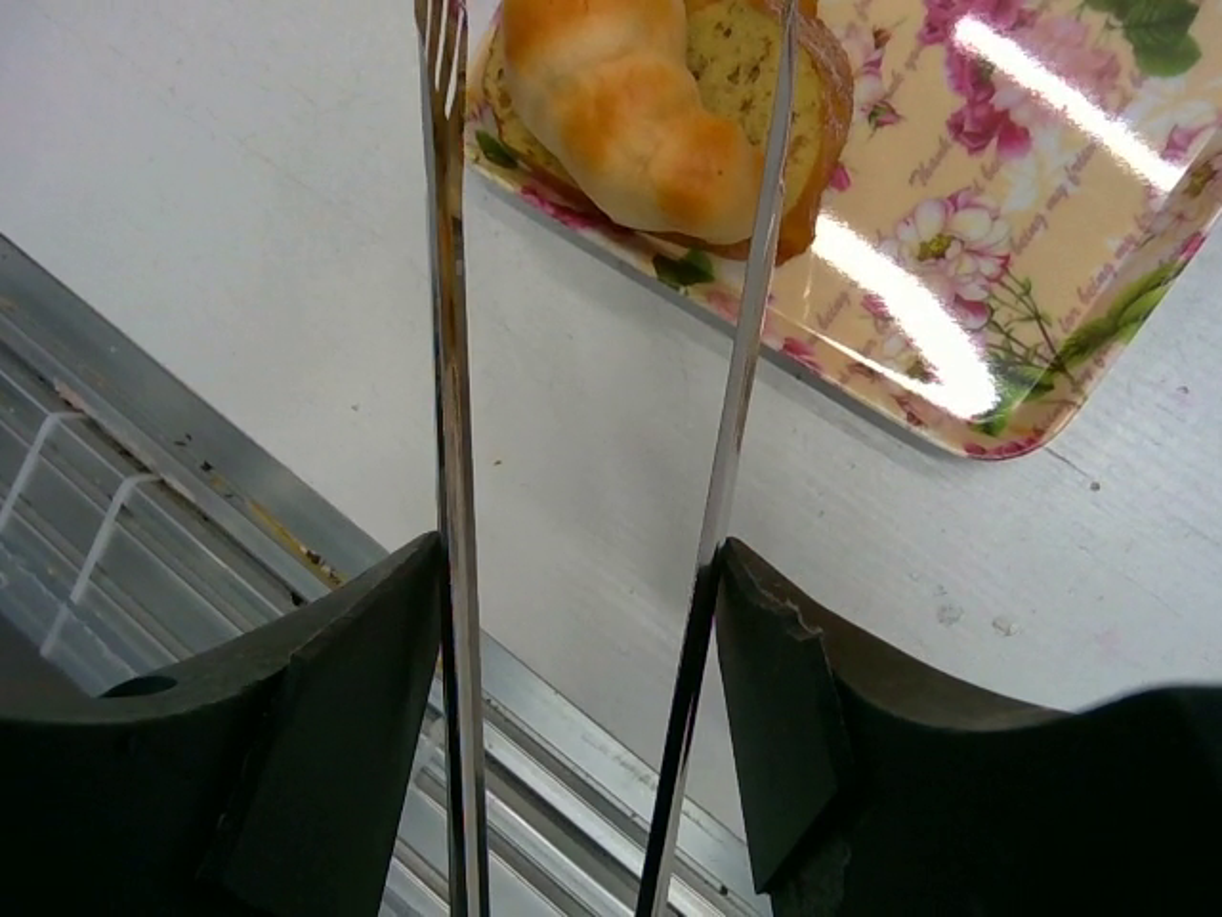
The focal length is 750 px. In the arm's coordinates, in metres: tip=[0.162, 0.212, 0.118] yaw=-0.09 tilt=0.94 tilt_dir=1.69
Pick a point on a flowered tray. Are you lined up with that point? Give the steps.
Flowered tray: pixel (1024, 195)
Going straight down, the gripper lands at: (680, 526)
Error right in the picture ≈ 0.102 m
Error up in the picture ≈ 0.097 m
Picture right, in the arm's axes = (cos(yaw), sin(yaw)) = (cos(-0.09), sin(-0.09)) = (0.996, -0.090)
Picture up, in the arm's axes = (-sin(yaw), cos(yaw)) = (0.090, 0.996)
Move = error right * picture right + error up * picture up = 0.102 * (0.996, -0.090) + 0.097 * (0.090, 0.996) = (0.110, 0.087) m
Goal = tip + move = (0.162, 0.212) + (0.110, 0.087) = (0.272, 0.299) m
Distance to move = sqrt(0.110^2 + 0.087^2) = 0.140 m
Lined up (within 0.02 m)? 0.140 >= 0.02, so no
